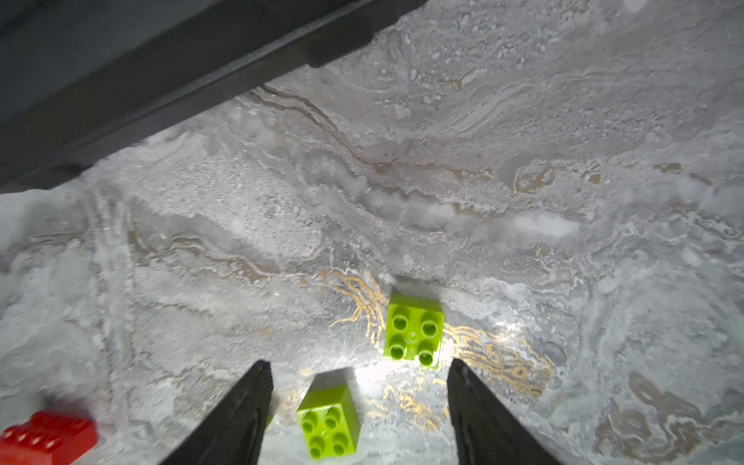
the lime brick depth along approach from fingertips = 33 mm
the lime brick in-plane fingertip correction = left: 21 mm and down: 88 mm
